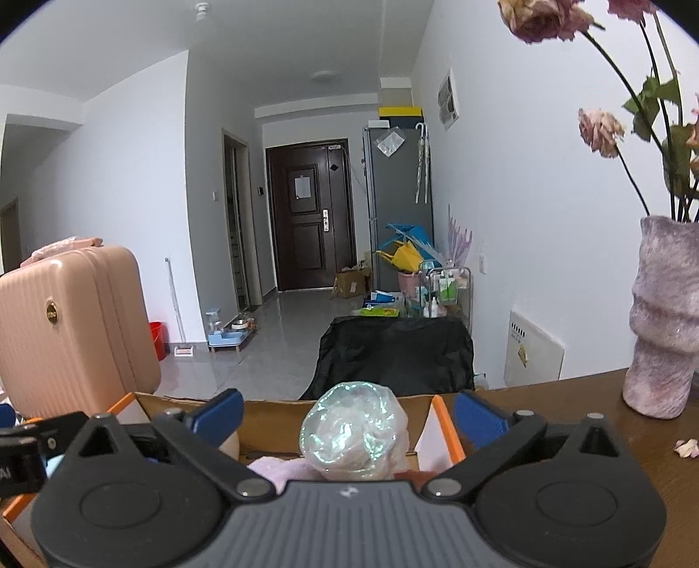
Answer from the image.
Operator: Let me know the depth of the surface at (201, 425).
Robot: Approximately 92 millimetres.
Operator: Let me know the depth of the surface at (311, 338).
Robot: Approximately 2905 millimetres.
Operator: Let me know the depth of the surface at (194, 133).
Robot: Approximately 2244 millimetres.
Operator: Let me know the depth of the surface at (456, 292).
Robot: Approximately 1700 millimetres.
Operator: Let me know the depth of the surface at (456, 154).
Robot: Approximately 1757 millimetres.
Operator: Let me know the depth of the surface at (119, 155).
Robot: Approximately 2096 millimetres.
